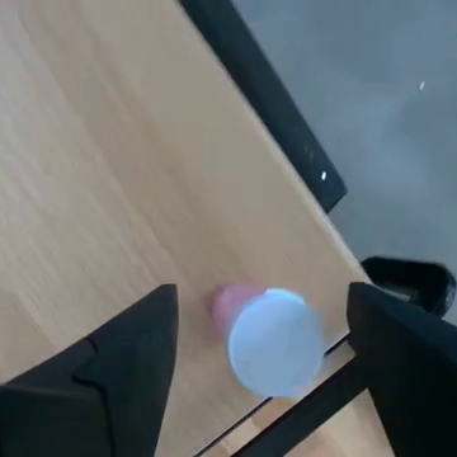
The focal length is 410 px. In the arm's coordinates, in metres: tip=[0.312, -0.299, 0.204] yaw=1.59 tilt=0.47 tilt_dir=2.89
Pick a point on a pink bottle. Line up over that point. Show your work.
Pink bottle: pixel (263, 333)
Spot straight below the gripper: (270, 299)
Gap right in the image ≈ -0.003 m
Gap up in the image ≈ -0.008 m
Image right, in the arm's axes = (cos(yaw), sin(yaw)) = (cos(1.59), sin(1.59)) = (-0.019, 1.000)
Image up, in the arm's axes = (-sin(yaw), cos(yaw)) = (-1.000, -0.019)
Move = gap right × image right + gap up × image up = -0.003 × (-0.019, 1.000) + (-0.008) × (-1.000, -0.019) = (0.008, -0.003) m
Target = tip + move = (0.312, -0.299) + (0.008, -0.003) = (0.320, -0.302) m
Length of the move = √(0.008² + (-0.003)²) = 0.009 m
Lined up before the move (within 0.02 m)? 0.009 < 0.02, so yes
